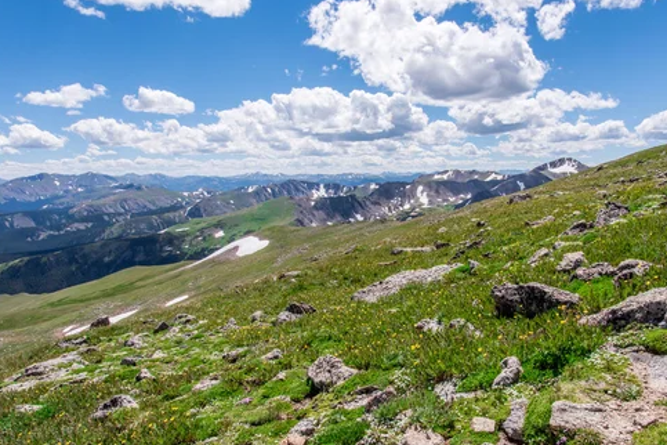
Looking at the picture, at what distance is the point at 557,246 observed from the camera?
19700 mm

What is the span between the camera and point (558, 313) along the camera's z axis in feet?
37.6

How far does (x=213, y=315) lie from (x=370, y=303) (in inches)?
571

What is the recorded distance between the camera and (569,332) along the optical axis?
32.1 ft

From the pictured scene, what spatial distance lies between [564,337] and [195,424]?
10.2 m

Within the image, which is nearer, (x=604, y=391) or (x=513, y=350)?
(x=604, y=391)

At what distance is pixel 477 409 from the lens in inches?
326

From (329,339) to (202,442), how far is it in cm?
718

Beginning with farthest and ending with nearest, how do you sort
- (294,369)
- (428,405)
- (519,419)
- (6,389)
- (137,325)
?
(137,325) → (6,389) → (294,369) → (428,405) → (519,419)

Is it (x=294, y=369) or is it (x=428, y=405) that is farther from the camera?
(x=294, y=369)

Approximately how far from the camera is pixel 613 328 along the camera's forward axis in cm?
961

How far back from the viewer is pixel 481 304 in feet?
48.7

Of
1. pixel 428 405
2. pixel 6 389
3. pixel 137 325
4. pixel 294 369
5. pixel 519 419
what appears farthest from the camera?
pixel 137 325

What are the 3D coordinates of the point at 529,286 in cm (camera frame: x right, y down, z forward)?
(612, 202, 1266)

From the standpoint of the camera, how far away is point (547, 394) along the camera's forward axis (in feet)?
25.2

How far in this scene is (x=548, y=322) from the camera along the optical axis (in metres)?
10.8

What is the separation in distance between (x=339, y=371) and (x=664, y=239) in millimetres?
12959

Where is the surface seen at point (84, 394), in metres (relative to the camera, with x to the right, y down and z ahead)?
(-10.13, 7.09, 17.69)

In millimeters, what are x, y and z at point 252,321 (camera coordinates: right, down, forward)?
(-4877, 6038, 25654)

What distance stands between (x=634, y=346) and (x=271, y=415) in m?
9.11

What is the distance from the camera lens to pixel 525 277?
1631 cm

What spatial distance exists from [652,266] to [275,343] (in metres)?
14.7

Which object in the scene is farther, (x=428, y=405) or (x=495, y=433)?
(x=428, y=405)
